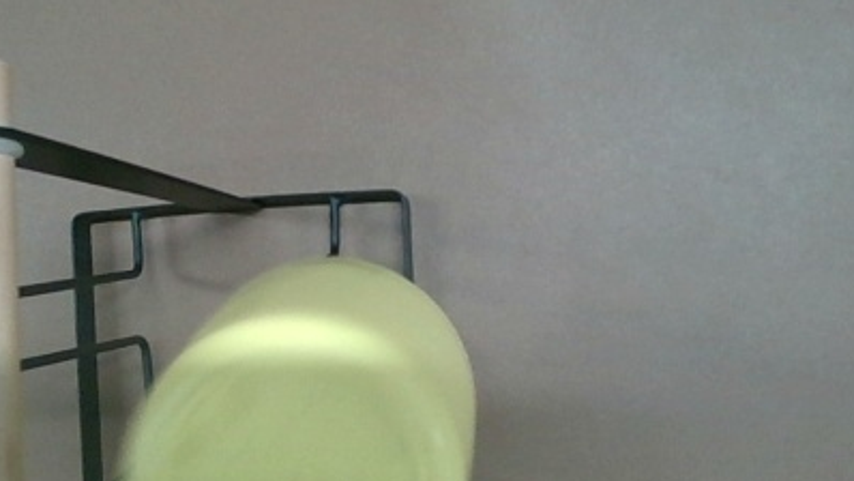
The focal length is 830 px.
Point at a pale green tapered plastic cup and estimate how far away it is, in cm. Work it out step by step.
Position in the image: (297, 456)
Edges: (126, 441), (467, 479)
Size in pixels = √((467 − 126)² + (479 − 441)²) = 343 px
Physical size ≈ 5.7 cm
Distance from the camera = focal length × physical size / size in pixels = 830 × 5.7 / 343 = 13.8 cm
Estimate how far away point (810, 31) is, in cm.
29.0
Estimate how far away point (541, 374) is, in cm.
30.1
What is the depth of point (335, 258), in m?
0.310
